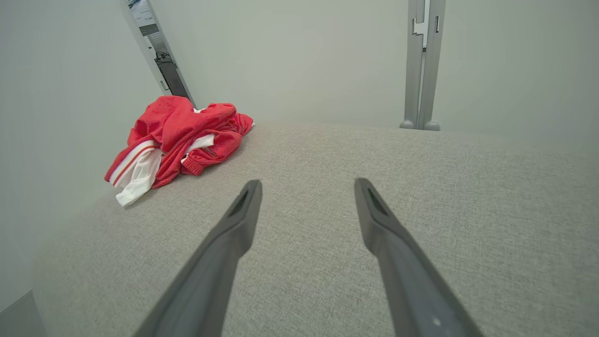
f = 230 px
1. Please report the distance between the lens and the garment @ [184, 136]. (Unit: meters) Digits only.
0.367
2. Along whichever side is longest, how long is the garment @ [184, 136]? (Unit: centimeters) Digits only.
23.5
